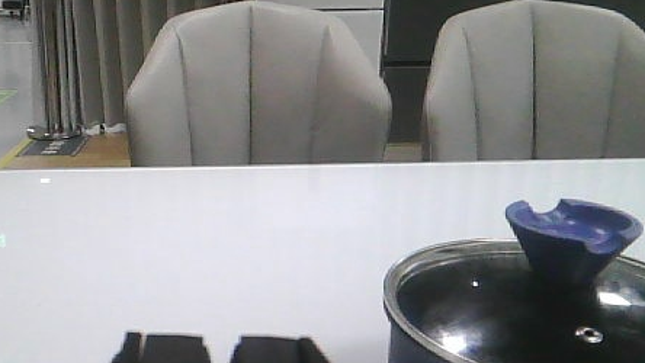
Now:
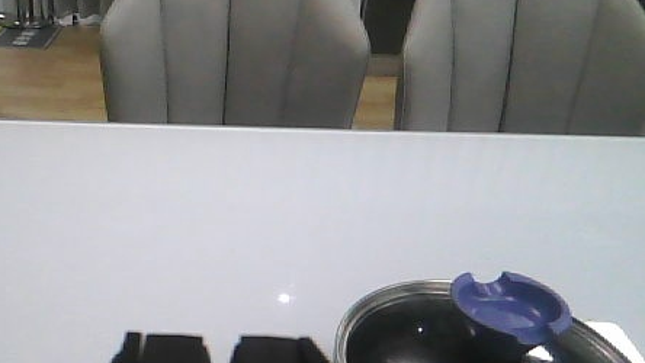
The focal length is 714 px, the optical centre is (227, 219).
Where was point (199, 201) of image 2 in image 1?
[229, 223]
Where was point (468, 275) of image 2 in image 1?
[523, 202]
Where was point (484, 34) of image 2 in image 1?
[505, 86]
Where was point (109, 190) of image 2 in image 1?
[137, 219]
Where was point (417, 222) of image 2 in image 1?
[458, 232]
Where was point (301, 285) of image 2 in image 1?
[340, 286]
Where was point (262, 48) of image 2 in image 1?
[284, 112]
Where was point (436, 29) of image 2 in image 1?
[456, 82]
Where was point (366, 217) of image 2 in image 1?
[403, 230]
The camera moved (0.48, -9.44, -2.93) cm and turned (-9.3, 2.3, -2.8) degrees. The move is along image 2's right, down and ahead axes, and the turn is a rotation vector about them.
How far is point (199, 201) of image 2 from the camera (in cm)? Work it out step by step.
Match in image 1: (229, 223)
Lens distortion: small
Corrected for the turn = (229, 223) rotated by (9.3, -2.3, 2.8) degrees = (203, 106)
Disparity in y = 106 - 201 = -95 px
Pixels from centre = 106 - 219 = -113 px
Depth = (focal length × move down - pixels from centre × move ahead) / disparity = (714 × (-9.44) - (-113) × (-2.93)) / (-95) = (-6740.16 - 331.09) / (-95) = -7071.25 / (-95) = 74.4 cm
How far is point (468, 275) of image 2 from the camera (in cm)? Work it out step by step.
Match in image 1: (523, 202)
Lens distortion: small
Corrected for the turn = (523, 202) rotated by (9.3, -2.3, 2.8) degrees = (497, 100)
Disparity in y = 100 - 275 = -175 px
Pixels from centre = 100 - 219 = -119 px
Depth = (focal length × move down - pixels from centre × move ahead) / disparity = (714 × (-9.44) - (-119) × (-2.93)) / (-175) = (-6740.16 - 348.67) / (-175) = -7088.83 / (-175) = 40.5 cm
